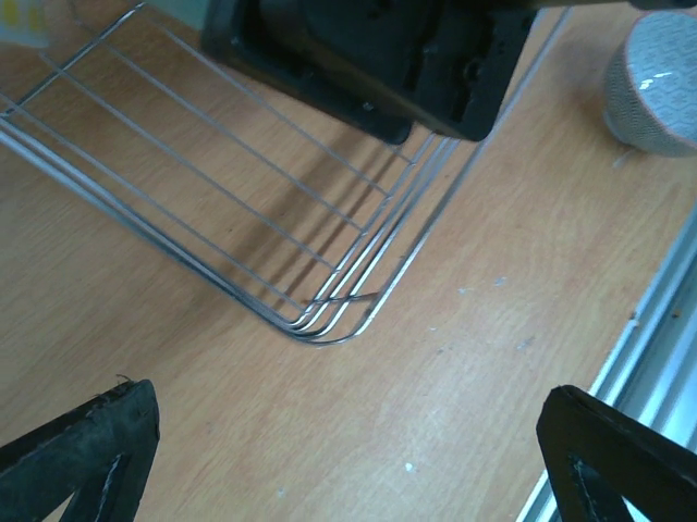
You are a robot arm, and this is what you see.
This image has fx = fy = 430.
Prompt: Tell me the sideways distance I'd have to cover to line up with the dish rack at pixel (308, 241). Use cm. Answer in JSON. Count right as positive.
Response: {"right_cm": -2.7}

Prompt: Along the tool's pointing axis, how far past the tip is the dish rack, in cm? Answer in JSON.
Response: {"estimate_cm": 17.8}

